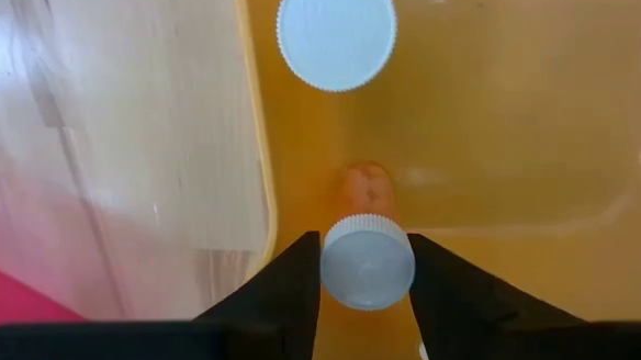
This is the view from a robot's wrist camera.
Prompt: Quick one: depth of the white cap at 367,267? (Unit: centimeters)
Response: 9.2

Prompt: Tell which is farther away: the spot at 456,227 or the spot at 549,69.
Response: spot at 456,227

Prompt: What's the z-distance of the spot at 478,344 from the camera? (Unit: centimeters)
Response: 6.3

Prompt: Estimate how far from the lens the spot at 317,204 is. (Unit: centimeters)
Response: 16.0

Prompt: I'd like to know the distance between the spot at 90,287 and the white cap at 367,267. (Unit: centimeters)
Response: 19.8

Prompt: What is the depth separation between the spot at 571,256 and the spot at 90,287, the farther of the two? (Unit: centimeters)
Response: 8.9

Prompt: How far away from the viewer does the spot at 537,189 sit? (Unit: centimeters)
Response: 13.7

